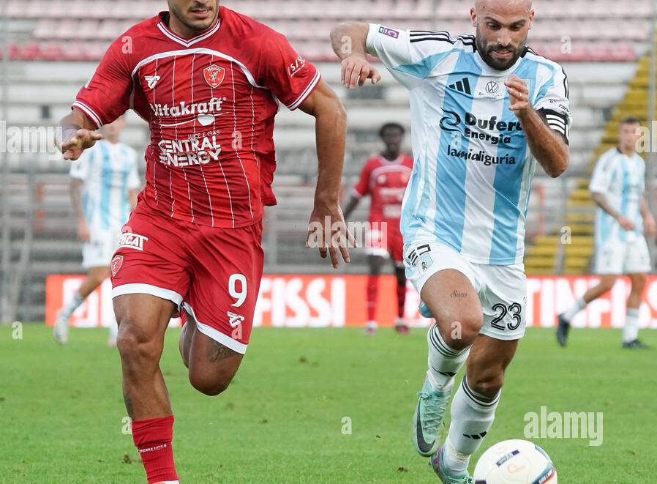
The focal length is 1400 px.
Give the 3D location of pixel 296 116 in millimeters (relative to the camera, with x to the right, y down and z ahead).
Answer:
(-532, -2092, 23526)

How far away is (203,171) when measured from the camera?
574cm

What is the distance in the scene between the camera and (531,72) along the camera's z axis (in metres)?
5.88

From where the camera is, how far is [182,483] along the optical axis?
6.21 metres

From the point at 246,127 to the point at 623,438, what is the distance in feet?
10.7

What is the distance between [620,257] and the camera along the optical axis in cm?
1476

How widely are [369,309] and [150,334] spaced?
11777 mm

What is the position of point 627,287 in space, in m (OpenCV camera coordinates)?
(4.08, 0.62, 19.11)

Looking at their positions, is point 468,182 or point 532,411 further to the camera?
point 532,411

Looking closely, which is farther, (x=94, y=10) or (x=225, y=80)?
(x=94, y=10)

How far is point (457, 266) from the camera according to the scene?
5821 millimetres

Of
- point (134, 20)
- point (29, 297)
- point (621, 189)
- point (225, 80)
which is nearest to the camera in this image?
point (225, 80)

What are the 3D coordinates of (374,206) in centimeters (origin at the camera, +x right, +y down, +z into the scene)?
(56, -43, 1729)

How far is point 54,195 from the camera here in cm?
2098

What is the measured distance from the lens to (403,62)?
19.9ft

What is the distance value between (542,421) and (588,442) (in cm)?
84

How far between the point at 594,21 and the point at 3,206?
10.5m

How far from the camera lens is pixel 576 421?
8.38m

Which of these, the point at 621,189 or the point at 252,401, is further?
the point at 621,189

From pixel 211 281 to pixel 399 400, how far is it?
4269 millimetres

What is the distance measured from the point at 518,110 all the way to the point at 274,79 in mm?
1070

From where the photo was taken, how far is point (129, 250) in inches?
222

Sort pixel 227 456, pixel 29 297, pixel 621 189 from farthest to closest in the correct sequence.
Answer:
pixel 29 297, pixel 621 189, pixel 227 456
